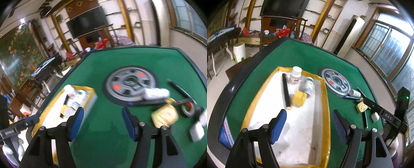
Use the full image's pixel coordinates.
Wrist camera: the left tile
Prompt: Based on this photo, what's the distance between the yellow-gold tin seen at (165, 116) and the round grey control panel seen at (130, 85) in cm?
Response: Somewhere around 17.6 cm.

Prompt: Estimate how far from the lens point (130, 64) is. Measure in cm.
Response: That's 39.3 cm.

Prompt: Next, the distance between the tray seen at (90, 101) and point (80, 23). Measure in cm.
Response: Around 244.7 cm, point to point.

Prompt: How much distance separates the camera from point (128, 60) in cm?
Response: Depth: 42.8 cm.

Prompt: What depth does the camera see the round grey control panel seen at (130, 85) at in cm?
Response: Approximately 28.9 cm.

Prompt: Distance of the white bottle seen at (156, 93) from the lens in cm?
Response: The white bottle seen at (156, 93) sits about 19.2 cm away.

